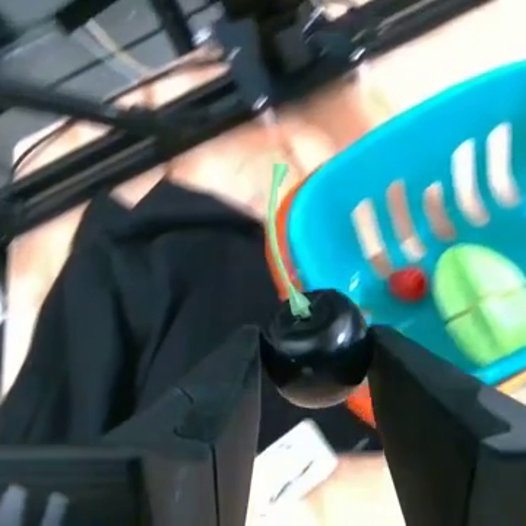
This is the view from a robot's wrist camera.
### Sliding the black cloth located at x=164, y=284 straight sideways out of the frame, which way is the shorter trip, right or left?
left

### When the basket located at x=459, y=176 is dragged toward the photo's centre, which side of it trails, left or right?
right

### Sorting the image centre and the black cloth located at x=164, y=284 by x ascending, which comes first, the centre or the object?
the object

